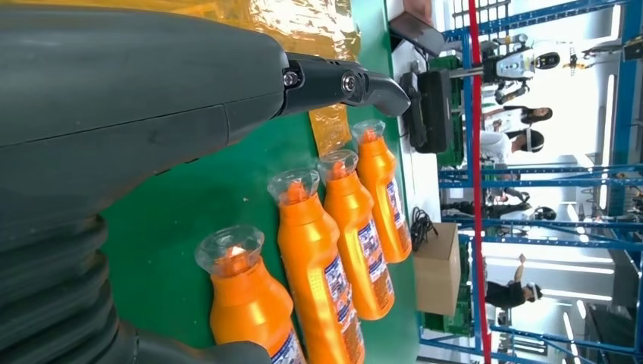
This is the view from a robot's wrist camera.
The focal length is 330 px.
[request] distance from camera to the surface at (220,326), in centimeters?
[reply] approximately 30.5 cm
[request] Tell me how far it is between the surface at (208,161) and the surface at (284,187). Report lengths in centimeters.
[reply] approximately 10.2 cm
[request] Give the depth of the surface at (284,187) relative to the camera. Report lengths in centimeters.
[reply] approximately 39.1 cm
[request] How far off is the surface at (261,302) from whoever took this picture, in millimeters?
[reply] approximately 308 mm
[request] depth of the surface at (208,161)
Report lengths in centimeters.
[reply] approximately 31.8 cm
